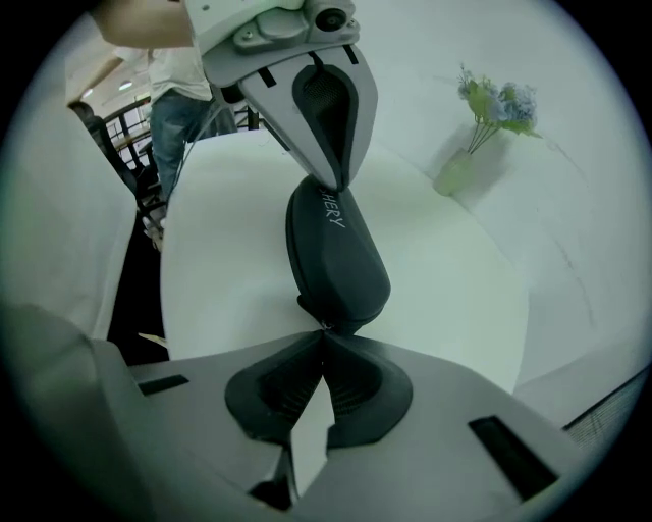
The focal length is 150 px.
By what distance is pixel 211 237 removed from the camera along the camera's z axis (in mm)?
151

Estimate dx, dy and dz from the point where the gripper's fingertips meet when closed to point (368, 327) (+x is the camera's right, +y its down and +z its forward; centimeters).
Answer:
(4.6, 1.1, 2.4)

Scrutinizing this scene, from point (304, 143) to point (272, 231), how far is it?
0.339 ft

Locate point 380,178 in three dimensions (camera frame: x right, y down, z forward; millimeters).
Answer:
(118, -169, 297)

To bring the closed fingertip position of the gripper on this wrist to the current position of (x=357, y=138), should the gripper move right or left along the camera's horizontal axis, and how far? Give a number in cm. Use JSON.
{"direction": "right", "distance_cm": 3.1}

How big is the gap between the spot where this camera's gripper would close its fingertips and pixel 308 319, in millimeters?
20

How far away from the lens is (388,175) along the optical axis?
316mm

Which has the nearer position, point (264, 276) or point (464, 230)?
point (264, 276)

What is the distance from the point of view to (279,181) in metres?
0.224

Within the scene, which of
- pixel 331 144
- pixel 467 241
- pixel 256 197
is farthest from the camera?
pixel 467 241

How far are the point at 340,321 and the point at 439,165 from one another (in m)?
0.498

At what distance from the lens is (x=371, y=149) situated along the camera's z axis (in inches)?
16.08

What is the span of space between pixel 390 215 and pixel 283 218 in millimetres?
164

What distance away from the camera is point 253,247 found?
0.503 feet

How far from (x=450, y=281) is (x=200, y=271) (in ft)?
0.989

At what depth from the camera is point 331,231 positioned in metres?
0.120

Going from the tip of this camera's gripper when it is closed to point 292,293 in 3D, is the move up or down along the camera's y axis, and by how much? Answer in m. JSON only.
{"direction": "up", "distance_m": 0.021}

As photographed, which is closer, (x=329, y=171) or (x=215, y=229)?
(x=329, y=171)

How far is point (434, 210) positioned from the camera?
27.3 centimetres

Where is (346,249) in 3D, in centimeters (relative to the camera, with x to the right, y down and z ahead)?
(1.7, -0.7, 12.0)

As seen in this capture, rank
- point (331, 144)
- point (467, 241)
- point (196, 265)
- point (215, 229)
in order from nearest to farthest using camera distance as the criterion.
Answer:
point (331, 144)
point (196, 265)
point (215, 229)
point (467, 241)

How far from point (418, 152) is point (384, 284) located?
49.5 centimetres

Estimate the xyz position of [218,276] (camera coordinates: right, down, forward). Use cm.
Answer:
(-10.1, 1.8, 12.8)

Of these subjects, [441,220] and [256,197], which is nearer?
[256,197]

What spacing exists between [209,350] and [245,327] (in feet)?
0.115

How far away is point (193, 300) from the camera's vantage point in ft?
0.363

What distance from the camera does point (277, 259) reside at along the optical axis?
15.1 centimetres
